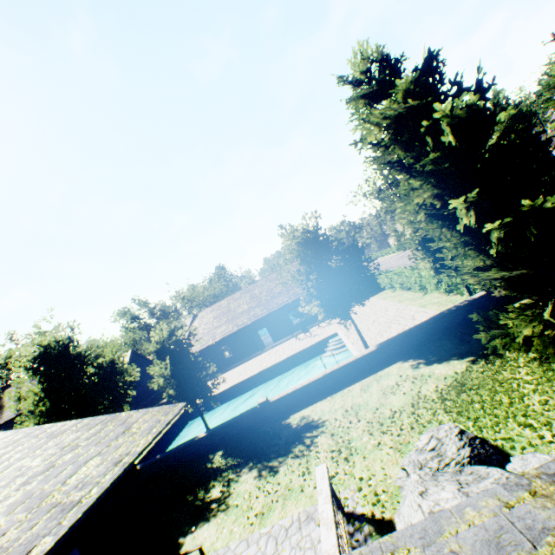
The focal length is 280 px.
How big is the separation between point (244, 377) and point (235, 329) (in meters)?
9.99

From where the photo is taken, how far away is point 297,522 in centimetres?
654

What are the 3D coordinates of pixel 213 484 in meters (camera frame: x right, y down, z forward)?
(-2.28, 7.38, 9.91)

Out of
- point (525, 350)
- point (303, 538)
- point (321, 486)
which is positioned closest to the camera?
point (321, 486)

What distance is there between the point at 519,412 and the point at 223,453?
1061 cm

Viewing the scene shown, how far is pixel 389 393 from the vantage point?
32.3 feet

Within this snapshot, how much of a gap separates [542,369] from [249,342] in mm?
28407

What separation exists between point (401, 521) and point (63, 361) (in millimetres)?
17047

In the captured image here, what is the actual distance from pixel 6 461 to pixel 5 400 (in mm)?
47588

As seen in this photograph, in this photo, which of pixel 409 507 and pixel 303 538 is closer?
pixel 409 507

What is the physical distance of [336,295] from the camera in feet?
43.6

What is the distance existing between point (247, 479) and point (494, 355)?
29.4 ft

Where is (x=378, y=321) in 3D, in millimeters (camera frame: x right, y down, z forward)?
(7031, 3048, 19312)

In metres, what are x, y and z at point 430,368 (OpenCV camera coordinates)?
(5.55, 3.29, 10.07)

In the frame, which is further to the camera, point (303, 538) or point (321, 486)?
point (303, 538)

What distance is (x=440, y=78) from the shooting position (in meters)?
7.47

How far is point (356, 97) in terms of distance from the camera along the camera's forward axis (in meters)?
8.23

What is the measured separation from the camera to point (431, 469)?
18.1 feet

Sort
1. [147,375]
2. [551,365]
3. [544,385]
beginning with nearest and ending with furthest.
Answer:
[544,385], [551,365], [147,375]

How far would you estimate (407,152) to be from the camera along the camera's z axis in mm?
8188

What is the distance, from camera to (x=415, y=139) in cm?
773

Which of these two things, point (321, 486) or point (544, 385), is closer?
point (321, 486)

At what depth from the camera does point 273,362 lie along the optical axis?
2375 centimetres
